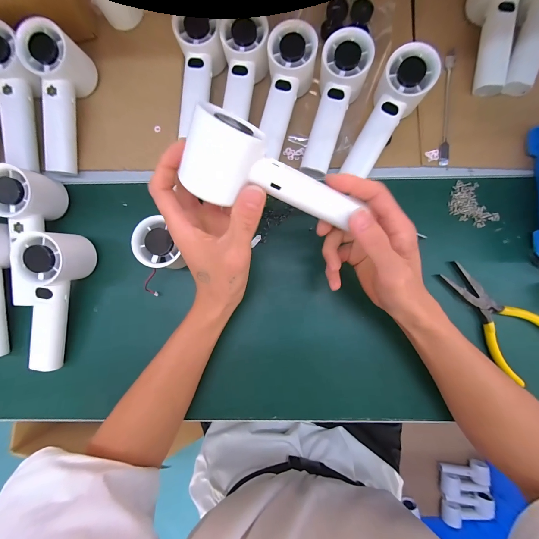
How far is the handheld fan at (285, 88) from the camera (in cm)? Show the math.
Endpoints: (296, 19), (276, 159)
True size ~ 17.4 cm
Apparent size = sqrt((296 - 276)**2 + (159 - 19)**2) = 141 px
Focal length ~ 260 px
Depth = focal length * true size / apparent size = 260 * 17.4 / 141 = 32.1 cm
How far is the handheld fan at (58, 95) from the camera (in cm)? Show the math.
Endpoints: (37, 16), (76, 174)
True size ~ 20.3 cm
Apparent size = sqrt((76 - 37)**2 + (174 - 16)**2) = 163 px
Depth = focal length * true size / apparent size = 260 * 20.3 / 163 = 32.4 cm
